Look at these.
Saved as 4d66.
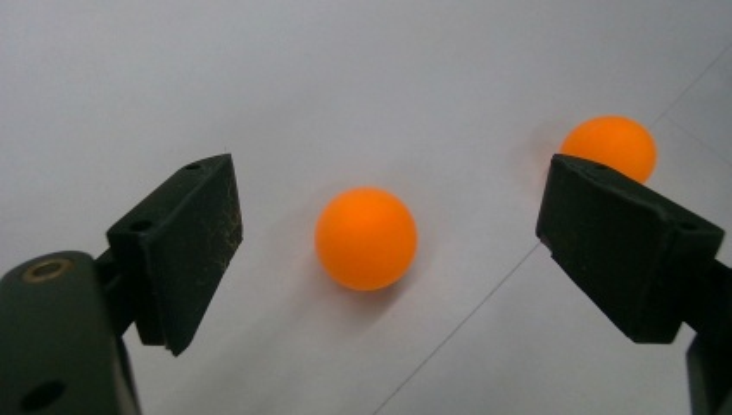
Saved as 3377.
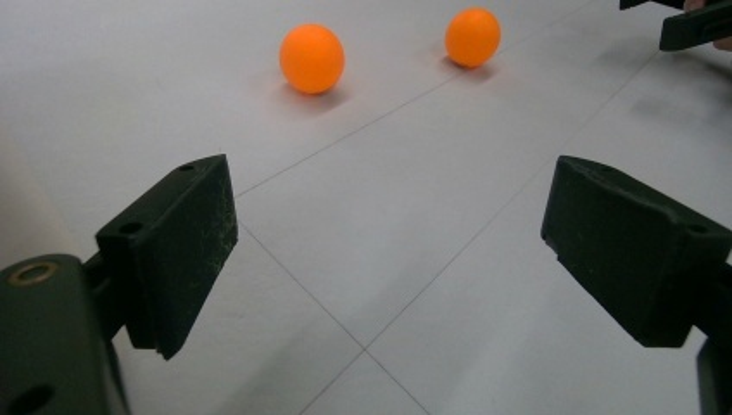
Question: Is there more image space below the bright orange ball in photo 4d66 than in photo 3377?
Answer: no

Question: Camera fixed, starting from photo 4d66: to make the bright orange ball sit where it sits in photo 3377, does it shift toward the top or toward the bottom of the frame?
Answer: toward the top

